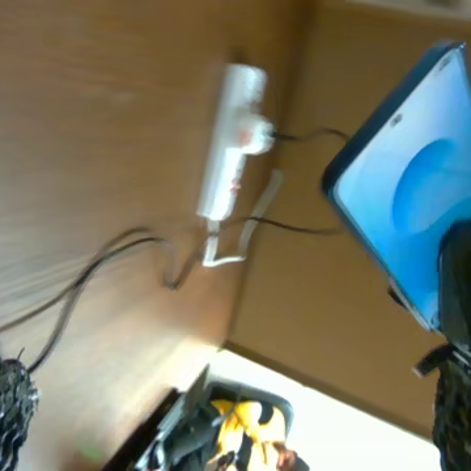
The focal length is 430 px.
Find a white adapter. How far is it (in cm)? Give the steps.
Pixel: (242, 138)
Edges: (226, 216), (256, 68)
Apparent size = √((256 - 226)² + (216 - 68)²) = 151 px
Real size ≈ 20.4 cm
Depth = focal length × real size / apparent size = 430 × 20.4 / 151 = 58.1 cm
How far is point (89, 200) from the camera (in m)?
0.34
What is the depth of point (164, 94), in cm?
40.1
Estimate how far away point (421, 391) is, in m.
0.93
